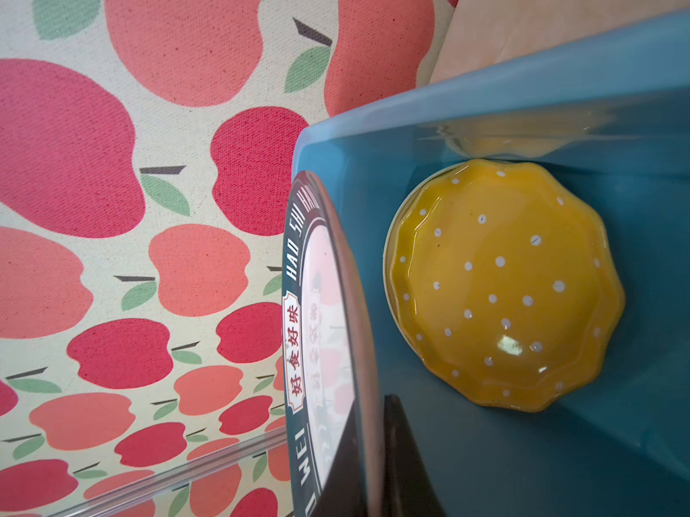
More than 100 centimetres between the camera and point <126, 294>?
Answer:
no
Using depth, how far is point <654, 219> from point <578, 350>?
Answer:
10 centimetres
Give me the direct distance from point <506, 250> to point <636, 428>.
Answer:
15 centimetres
